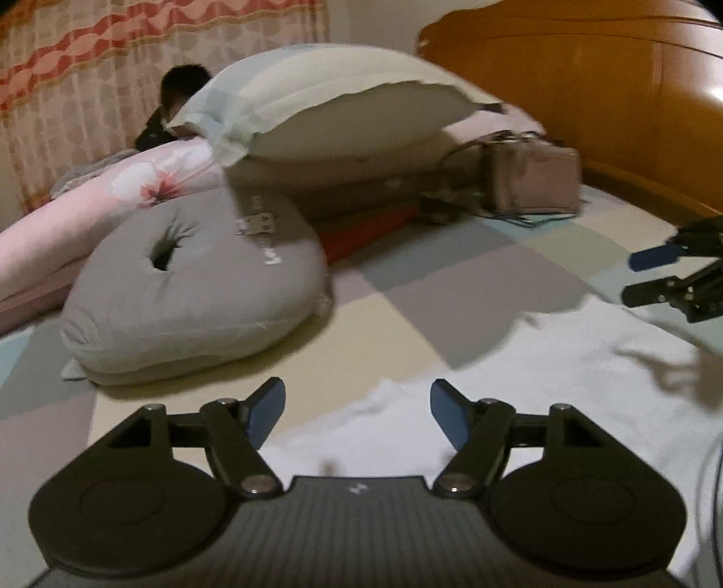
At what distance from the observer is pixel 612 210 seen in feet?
1.29

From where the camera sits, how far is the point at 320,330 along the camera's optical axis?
0.28 m

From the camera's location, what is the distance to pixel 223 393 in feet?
0.77

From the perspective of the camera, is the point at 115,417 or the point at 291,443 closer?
the point at 291,443

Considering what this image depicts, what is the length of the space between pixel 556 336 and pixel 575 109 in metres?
0.70

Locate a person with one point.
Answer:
(178, 101)

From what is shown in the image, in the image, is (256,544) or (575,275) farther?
(575,275)

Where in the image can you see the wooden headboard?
[588,91]

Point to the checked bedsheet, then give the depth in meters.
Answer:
(407,281), 0.314 meters

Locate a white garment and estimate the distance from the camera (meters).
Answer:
(520, 385), 0.200 meters

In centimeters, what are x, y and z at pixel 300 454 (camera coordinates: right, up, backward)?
(-3.5, -8.9, -19.0)

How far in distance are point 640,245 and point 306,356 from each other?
420 millimetres

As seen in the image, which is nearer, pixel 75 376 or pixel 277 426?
pixel 277 426

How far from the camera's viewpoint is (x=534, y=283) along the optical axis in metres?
0.28

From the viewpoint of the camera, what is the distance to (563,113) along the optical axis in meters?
0.61

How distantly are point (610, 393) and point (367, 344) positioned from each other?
185mm

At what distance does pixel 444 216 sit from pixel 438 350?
0.730ft

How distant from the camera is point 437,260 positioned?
0.33 meters

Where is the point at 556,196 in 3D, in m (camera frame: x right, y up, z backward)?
(0.269, 0.150, -0.384)

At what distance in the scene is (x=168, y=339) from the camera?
8.54 inches

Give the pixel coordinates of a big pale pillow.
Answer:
(335,113)

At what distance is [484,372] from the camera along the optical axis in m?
0.22
